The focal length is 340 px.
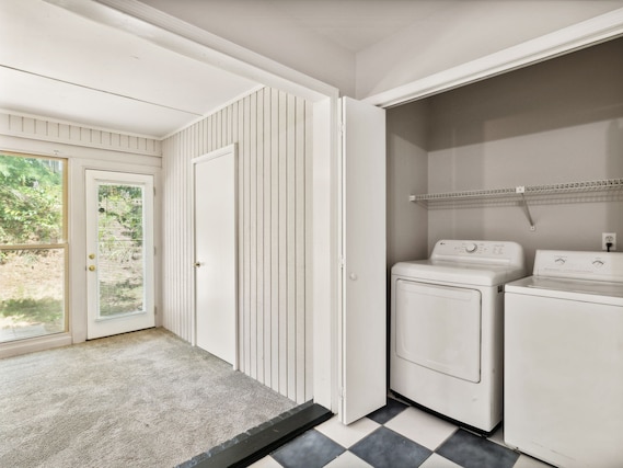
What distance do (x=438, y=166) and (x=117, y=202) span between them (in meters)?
3.80

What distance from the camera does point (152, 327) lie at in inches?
177

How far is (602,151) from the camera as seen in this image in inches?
85.6

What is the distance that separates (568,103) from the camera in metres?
2.31

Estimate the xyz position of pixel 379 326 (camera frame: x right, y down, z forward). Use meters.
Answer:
(0.47, 0.64, 2.32)

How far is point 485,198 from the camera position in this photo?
2.72 meters

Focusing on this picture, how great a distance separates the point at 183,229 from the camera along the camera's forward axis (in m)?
4.08

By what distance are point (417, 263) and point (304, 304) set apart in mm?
885

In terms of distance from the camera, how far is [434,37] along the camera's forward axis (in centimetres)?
196

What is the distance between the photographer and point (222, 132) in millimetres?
3388

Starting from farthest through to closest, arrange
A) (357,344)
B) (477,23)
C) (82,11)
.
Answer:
(357,344) → (477,23) → (82,11)

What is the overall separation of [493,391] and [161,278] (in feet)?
13.4

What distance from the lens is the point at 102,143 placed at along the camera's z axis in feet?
13.4

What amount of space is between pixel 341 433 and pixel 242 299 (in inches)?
58.1

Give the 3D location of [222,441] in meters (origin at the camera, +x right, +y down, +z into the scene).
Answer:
(-0.55, 1.28, 2.07)

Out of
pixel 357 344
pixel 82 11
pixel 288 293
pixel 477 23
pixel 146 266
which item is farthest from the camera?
pixel 146 266

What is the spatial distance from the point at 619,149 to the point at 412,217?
138 cm

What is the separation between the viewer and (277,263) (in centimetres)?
272

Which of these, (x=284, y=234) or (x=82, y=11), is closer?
(x=82, y=11)

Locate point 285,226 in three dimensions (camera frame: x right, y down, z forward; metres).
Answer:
(-0.21, -0.06, 2.64)

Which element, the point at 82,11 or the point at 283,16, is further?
the point at 283,16

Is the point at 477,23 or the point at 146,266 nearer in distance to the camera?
the point at 477,23

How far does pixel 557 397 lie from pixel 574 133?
5.64ft
